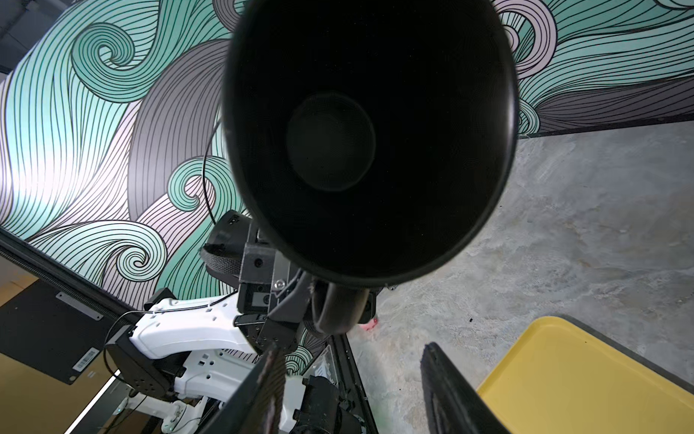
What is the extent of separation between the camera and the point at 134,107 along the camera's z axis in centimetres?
58.0

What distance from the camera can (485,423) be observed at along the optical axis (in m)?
0.06

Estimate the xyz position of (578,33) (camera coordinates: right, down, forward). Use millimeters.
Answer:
(424, -316, 449)

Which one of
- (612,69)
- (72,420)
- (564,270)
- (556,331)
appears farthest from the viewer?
(72,420)

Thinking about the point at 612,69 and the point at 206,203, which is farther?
the point at 206,203

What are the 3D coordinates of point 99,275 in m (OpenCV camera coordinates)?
(-0.597, 0.131, 0.627)

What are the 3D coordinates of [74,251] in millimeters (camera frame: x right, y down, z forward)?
(-636, 74, 607)

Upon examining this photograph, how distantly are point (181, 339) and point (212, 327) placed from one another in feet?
0.20

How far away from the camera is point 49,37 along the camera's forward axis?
0.53 metres

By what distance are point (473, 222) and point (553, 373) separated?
1.246 feet

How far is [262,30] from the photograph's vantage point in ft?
0.23

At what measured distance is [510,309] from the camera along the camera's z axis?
1.385ft

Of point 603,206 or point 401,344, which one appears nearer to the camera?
point 603,206

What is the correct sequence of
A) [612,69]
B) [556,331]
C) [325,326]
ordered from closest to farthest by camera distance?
1. [325,326]
2. [556,331]
3. [612,69]

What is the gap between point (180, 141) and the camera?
24.10 inches

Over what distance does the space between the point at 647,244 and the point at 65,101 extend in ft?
3.50

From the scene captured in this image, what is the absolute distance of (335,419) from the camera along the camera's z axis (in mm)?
456

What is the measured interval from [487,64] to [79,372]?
1.02 metres

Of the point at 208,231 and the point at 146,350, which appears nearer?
the point at 146,350

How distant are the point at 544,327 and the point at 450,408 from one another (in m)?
0.41

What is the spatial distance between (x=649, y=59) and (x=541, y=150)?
8.71 inches

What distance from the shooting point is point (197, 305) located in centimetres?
34.5

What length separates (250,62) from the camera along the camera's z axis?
71mm
